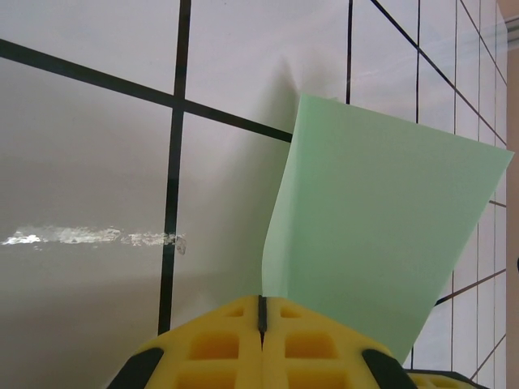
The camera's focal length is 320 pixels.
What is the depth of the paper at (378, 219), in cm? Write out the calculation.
Actual size ≈ 7.4 cm
Opposite edges: (284, 173), (457, 258)
Size in the image = √((457 - 284)² + (258 - 173)²) = 193 px
Distance from the camera = focal length × actual size / size in the image = 320 × 7.4 / 193 = 12.3 cm
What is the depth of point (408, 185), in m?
0.12
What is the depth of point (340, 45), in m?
0.17
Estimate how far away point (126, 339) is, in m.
0.09
